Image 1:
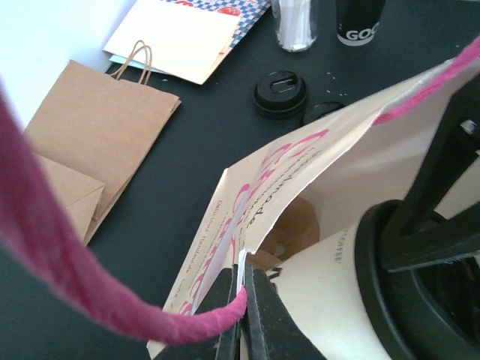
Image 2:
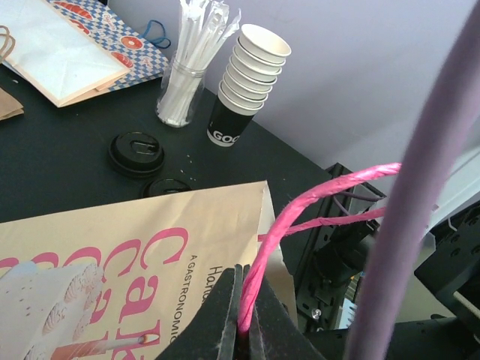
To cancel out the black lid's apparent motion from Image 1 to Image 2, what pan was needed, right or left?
Left.
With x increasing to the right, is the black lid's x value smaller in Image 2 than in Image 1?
Yes.
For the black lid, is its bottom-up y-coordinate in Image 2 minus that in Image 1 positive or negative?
Negative.
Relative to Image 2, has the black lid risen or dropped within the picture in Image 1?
Risen.
